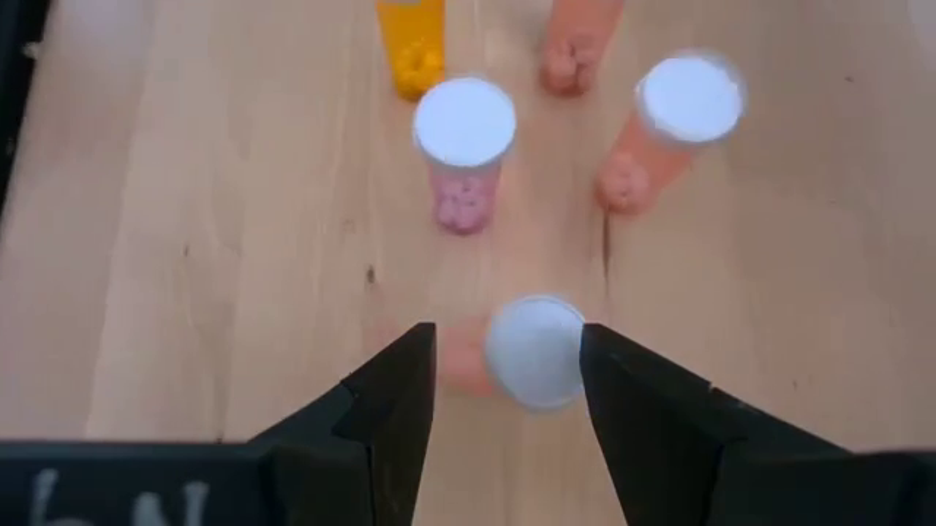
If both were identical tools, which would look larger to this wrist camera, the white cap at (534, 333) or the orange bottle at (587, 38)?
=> The white cap
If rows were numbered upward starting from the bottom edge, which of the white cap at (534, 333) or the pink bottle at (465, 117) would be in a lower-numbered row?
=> The white cap
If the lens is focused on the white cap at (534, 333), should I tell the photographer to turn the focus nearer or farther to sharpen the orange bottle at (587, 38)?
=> Farther
